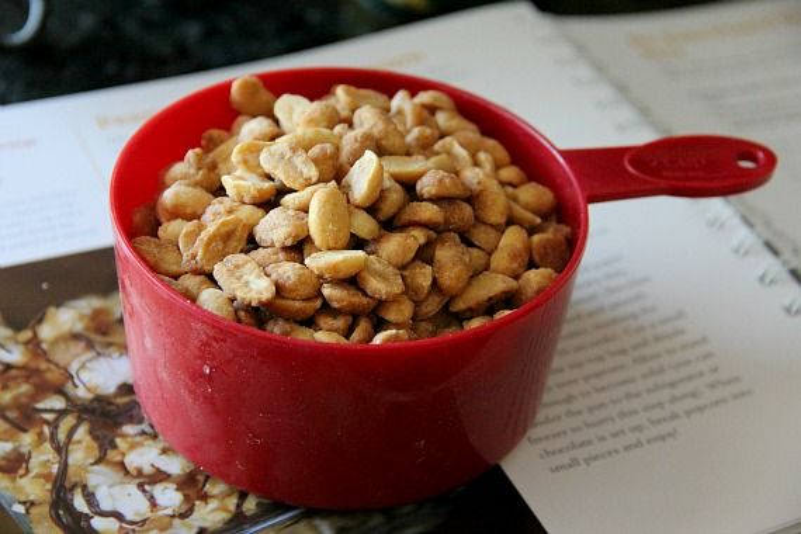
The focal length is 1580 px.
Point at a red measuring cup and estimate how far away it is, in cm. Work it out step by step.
Location: (370, 388)
Opposite edges: (145, 411), (775, 163)
Size in pixels = √((775 - 145)² + (411 - 163)²) = 677 px
Physical size ≈ 12.7 cm
Depth = focal length × physical size / size in pixels = 1580 × 12.7 / 677 = 29.6 cm
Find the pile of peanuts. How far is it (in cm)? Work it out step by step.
Location: (353, 219)
Opposite edges: (151, 211), (568, 232)
Size in pixels = √((568 - 151)² + (232 - 211)²) = 418 px
Physical size ≈ 8.1 cm
Depth = focal length × physical size / size in pixels = 1580 × 8.1 / 418 = 30.6 cm
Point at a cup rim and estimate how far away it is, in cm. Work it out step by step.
Location: (316, 344)
Opposite edges: (110, 197), (586, 235)
Size in pixels = √((586 - 110)² + (235 - 197)²) = 478 px
Physical size ≈ 8.8 cm
Depth = focal length × physical size / size in pixels = 1580 × 8.8 / 478 = 29.1 cm
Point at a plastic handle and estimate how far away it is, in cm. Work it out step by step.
Location: (672, 169)
Opposite edges: (574, 172), (773, 163)
Size in pixels = √((773 - 574)² + (172 - 163)²) = 199 px
Physical size ≈ 4.2 cm
Depth = focal length × physical size / size in pixels = 1580 × 4.2 / 199 = 33.3 cm
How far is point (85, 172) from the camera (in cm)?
38.3
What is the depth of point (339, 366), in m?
0.275
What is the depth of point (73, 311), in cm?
34.4
